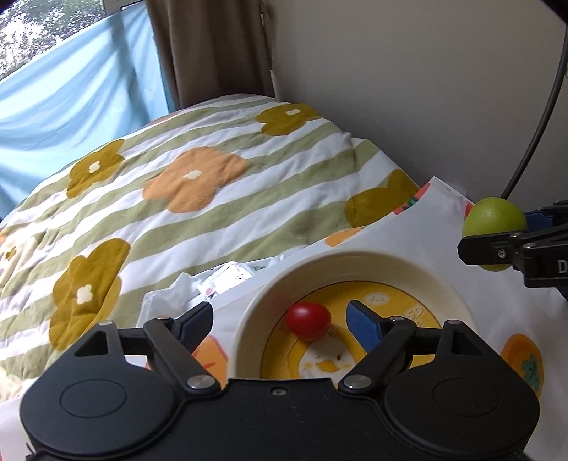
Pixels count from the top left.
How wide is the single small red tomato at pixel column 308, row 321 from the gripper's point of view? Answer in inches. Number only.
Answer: 1.4
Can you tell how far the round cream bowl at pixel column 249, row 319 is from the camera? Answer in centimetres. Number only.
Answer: 19.3
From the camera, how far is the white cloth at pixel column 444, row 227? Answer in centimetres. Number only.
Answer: 27.3
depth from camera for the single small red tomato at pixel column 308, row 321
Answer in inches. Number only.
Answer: 7.8
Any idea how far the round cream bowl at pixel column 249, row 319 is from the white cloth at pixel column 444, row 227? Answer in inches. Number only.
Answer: 9.7
